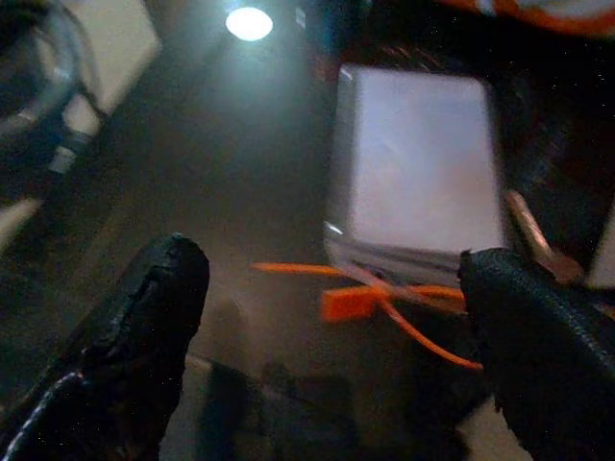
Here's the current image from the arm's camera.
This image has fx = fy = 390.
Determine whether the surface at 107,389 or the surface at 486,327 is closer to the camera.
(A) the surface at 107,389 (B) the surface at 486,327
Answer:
(A) the surface at 107,389
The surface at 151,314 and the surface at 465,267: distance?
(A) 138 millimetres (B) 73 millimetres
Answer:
(B) 73 millimetres
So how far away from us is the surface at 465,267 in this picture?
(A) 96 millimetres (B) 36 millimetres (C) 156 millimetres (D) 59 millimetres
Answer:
(A) 96 millimetres
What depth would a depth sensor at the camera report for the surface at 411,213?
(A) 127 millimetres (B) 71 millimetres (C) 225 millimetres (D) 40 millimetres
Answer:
(A) 127 millimetres
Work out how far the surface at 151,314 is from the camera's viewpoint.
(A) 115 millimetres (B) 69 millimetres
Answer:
(B) 69 millimetres
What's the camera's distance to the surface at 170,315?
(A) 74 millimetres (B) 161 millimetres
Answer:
(A) 74 millimetres
